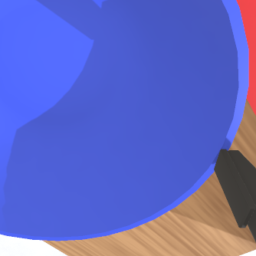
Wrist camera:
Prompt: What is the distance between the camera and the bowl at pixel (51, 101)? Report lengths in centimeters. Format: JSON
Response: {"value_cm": 13.8}

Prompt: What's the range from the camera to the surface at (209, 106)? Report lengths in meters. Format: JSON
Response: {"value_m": 0.111}

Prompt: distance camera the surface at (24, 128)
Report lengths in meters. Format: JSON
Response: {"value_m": 0.146}

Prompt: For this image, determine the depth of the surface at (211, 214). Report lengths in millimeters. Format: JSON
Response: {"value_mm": 202}

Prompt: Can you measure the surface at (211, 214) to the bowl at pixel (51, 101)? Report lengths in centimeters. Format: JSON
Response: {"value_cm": 13.3}

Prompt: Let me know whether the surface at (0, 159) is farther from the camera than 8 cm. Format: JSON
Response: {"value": true}

